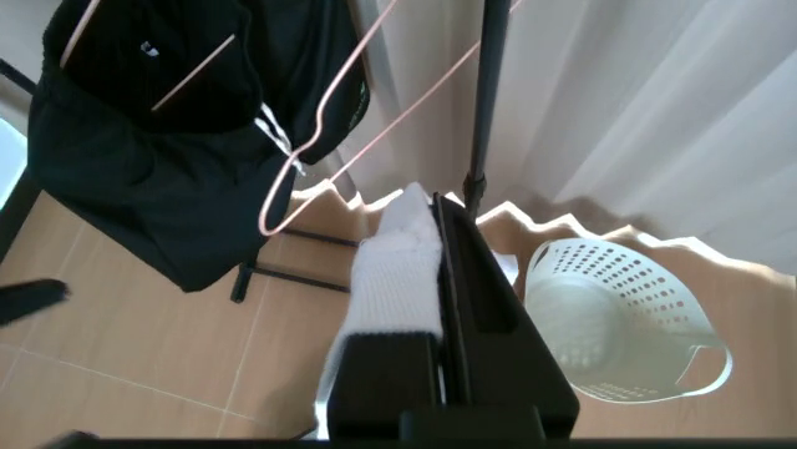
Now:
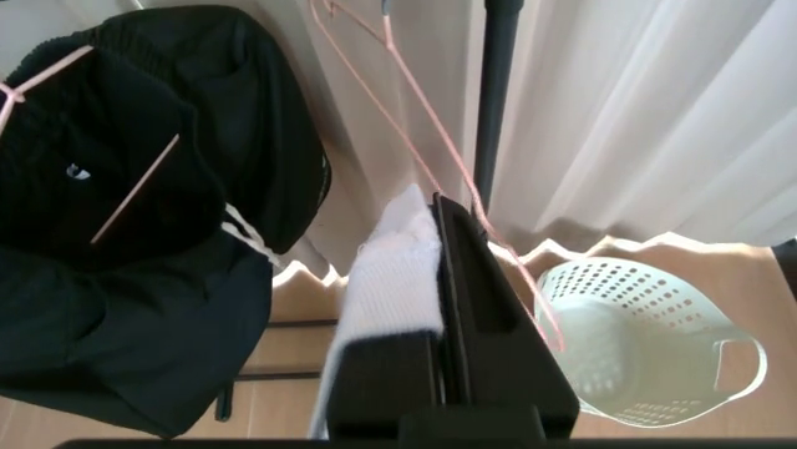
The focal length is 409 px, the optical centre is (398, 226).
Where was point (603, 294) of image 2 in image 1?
[604, 280]
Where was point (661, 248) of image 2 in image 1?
[681, 251]
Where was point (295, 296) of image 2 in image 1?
[320, 211]
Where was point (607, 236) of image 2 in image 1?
[628, 225]
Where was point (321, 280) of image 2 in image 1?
[347, 202]
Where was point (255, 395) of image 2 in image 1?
[267, 289]
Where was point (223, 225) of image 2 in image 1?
[257, 120]
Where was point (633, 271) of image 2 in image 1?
[636, 263]
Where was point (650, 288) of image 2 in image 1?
[649, 283]
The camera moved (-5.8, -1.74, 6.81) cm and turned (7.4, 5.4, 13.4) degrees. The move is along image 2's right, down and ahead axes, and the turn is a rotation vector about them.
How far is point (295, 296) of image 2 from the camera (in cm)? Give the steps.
Match in image 1: (320, 211)
Lens distortion: small
Corrected for the turn = (320, 211) rotated by (-7.4, -5.4, -13.4) degrees = (284, 287)
Parallax in x = 284 - 295 = -11 px
Pixels from centre = 284 - 398 = -114 px
Depth = (focal length * move right - pixels from centre * move ahead) / parallax = (409 * (-5.8) - (-114) * 6.81) / (-11) = (-2372.2 - (-776.34)) / (-11) = -1595.86 / (-11) = 145.1 cm
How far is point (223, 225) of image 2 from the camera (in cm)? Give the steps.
Match in image 1: (257, 120)
Lens distortion: small
Corrected for the turn = (257, 120) rotated by (-7.4, -5.4, -13.4) degrees = (201, 212)
Parallax in x = 201 - 223 = -22 px
Pixels from centre = 201 - 398 = -197 px
Depth = (focal length * move right - pixels from centre * move ahead) / parallax = (409 * (-5.8) - (-197) * 6.81) / (-22) = (-2372.2 - (-1341.57)) / (-22) = -1030.63 / (-22) = 46.8 cm
